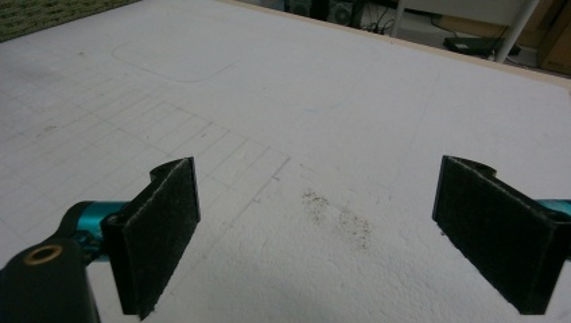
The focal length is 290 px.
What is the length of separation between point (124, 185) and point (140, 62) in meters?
0.187

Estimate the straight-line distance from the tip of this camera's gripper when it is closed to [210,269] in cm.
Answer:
8.5

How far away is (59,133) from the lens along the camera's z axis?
23.4 cm

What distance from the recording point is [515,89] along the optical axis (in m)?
0.308

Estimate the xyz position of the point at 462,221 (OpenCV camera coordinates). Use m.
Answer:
(0.052, 0.018, 0.085)

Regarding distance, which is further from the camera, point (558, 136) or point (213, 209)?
point (558, 136)

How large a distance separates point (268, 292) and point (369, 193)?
94 mm

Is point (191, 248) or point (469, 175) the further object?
point (191, 248)

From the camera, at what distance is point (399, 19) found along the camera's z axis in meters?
1.671

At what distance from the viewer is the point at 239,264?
160 mm

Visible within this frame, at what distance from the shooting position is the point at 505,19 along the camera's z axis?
1.492 m

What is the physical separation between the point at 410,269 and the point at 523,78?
0.986 ft

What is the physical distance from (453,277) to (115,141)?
0.817ft

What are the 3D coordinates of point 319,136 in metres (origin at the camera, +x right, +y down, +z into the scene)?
(0.028, -0.020, 0.241)

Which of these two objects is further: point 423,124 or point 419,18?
point 419,18

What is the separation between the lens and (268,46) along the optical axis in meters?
0.366

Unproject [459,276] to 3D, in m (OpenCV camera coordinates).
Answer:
(0.096, 0.063, 0.159)

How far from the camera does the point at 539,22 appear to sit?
186.5 centimetres

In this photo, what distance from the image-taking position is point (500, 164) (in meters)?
0.224

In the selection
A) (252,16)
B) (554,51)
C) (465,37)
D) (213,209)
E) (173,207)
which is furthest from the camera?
(465,37)

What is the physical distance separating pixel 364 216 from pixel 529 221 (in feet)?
0.410

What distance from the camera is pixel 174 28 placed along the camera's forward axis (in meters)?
0.398

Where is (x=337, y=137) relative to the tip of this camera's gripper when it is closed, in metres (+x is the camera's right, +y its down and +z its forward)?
(0.034, -0.026, 0.129)

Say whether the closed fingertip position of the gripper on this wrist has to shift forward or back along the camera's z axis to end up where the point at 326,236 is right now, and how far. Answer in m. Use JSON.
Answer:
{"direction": "forward", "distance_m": 0.062}

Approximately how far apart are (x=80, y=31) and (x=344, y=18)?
4.935ft

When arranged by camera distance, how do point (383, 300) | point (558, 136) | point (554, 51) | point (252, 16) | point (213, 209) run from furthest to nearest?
1. point (554, 51)
2. point (252, 16)
3. point (558, 136)
4. point (213, 209)
5. point (383, 300)

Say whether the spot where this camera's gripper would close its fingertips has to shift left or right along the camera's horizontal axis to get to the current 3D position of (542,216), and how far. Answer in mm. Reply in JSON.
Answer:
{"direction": "right", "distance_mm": 45}
